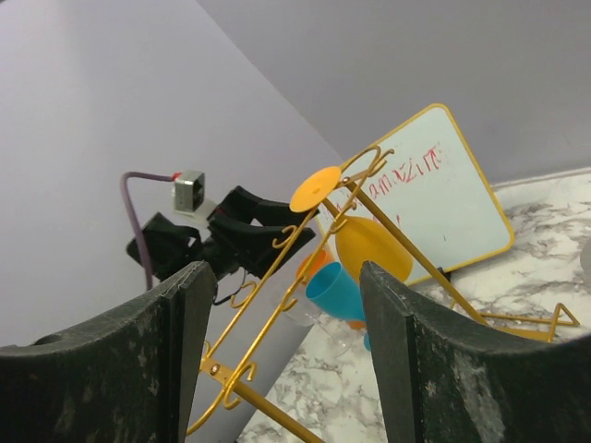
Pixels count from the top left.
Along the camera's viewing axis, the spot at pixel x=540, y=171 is 68 cm out.
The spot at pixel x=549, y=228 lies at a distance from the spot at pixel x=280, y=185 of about 58 cm.
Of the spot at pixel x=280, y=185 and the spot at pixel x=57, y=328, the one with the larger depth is the spot at pixel x=280, y=185.
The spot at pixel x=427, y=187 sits 65 cm from the camera.
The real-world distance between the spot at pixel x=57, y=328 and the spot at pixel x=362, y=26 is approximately 80 cm.
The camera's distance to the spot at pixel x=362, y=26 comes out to 66 cm.
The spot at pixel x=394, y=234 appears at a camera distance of 41 cm.
